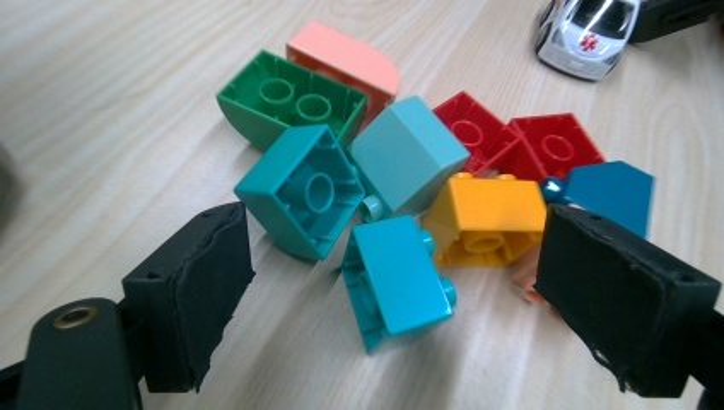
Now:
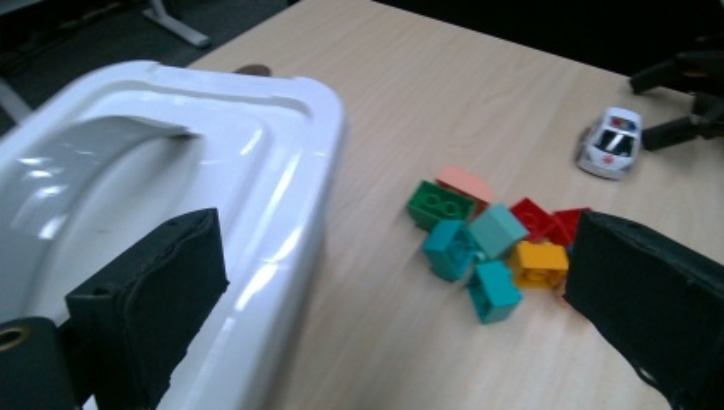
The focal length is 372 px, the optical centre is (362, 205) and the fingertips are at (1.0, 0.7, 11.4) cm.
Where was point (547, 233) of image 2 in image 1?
[502, 157]
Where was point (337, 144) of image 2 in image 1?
out of view
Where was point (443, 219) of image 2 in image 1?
[295, 127]
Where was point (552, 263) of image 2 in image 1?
[514, 221]
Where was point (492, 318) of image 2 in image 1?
[389, 344]
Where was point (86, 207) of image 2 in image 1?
out of view
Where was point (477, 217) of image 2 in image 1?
[369, 124]
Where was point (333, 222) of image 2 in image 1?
[69, 137]
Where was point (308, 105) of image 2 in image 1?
out of view
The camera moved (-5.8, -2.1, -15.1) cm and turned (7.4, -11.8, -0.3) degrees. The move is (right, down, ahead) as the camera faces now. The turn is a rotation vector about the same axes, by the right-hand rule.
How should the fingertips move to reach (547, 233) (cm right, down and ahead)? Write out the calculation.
In image 1: (502, 157)
Lens distortion: small
Without the rotation = (502, 157) rotated by (-7.4, 11.8, 0.3) degrees = (597, 204)
Disparity in x = 597 − 547 = 50 px
Pixels from centre = 597 − 362 = 235 px
Depth = (focal length × move right − pixels from centre × move ahead) / disparity = (372 × (-5.8) − 235 × (-15.1)) / 50 = (-2157.6 − (-3548.5)) / 50 = 1390.9 / 50 = 27.8 cm
Right of the camera = (x − centre x) × depth / focal length = (547 − 362) × 27.8 / 372 = 13.8 cm
Down from the camera = (y − centre y) × depth / focal length = (233 − 205) × 27.8 / 372 = 2.1 cm
From the fingertips = (right, down, depth) − fingertips = (13.8, 2.1, 27.8) − (1.0, 0.7, 11.4) = (12.8, 1.4, 16.4) cm
Between the fingers? no
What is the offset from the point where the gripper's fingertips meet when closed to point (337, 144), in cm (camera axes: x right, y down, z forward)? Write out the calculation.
In image 1: out of view, so can't triangulate
Depth by eye ≈ 18.8 cm
Right of the camera = (x − centre x) × depth / focal length = (337 − 362) × 18.8 / 372 = -1.3 cm
Down from the camera = (y − centre y) × depth / focal length = (144 − 205) × 18.8 / 372 = -3.1 cm
From the fingertips = (right, down, depth) − fingertips = (-1.3, -3.1, 18.8) − (1.0, 0.7, 11.4) = (-2.3, -3.8, 7.4) cm
Between the fingers? no
